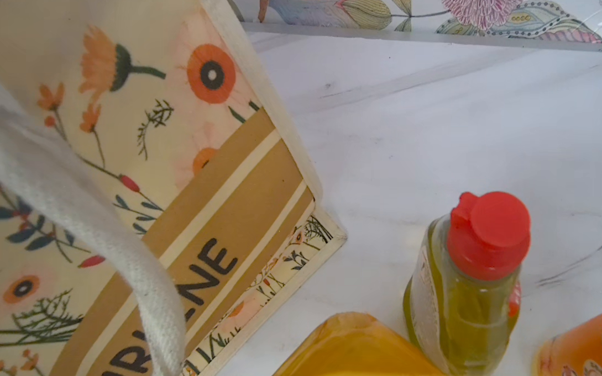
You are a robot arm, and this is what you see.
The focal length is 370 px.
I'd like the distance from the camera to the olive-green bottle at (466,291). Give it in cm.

14.6cm

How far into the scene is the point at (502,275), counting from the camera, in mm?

131mm

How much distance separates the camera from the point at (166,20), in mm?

160mm

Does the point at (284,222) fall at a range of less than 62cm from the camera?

yes

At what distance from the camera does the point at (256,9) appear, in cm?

55.0cm

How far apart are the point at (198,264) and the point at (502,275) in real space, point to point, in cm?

16.8cm

